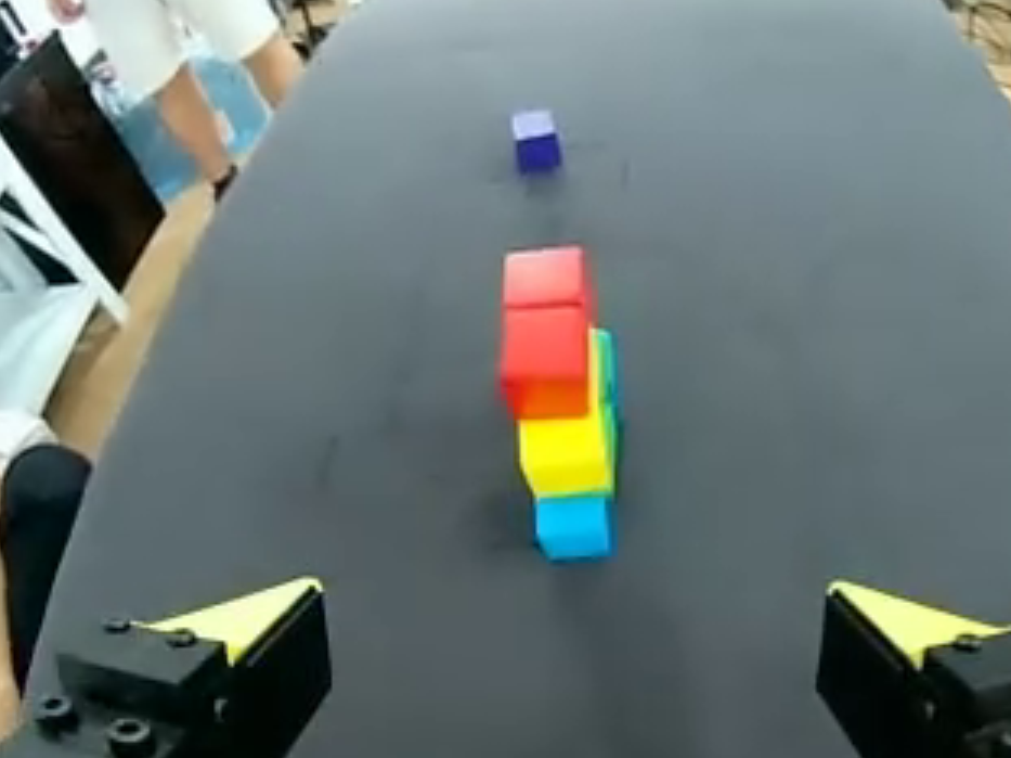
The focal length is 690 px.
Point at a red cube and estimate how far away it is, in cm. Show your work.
Position in the image: (544, 369)
Edge pixels: (546, 307), (546, 418)
Size in the image = 418 - 307 = 111 px
Actual size ≈ 4.1 cm
Distance = focal length × actual size / size in the image = 690 × 4.1 / 111 = 25.5 cm
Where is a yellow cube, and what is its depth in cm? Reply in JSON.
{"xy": [564, 457], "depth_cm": 25.6}
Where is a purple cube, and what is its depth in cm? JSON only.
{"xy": [534, 135], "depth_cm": 47.2}
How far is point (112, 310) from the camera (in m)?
1.544
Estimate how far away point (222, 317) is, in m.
0.445
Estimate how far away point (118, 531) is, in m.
0.349
